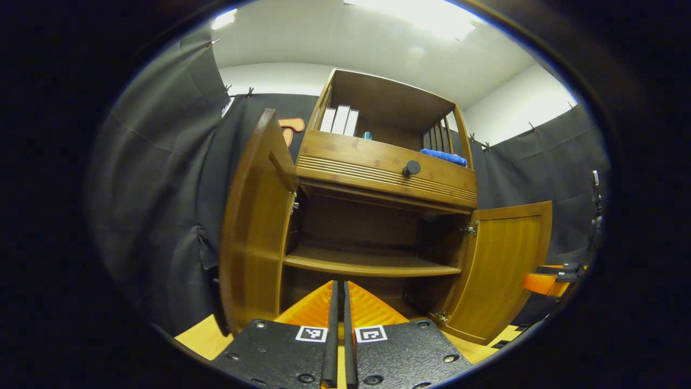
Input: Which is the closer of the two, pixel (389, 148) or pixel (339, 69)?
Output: Pixel (389, 148)
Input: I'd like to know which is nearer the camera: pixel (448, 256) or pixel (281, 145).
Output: Pixel (281, 145)
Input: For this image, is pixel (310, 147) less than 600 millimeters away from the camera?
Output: Yep
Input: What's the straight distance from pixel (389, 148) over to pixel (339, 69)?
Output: Roughly 515 millimeters
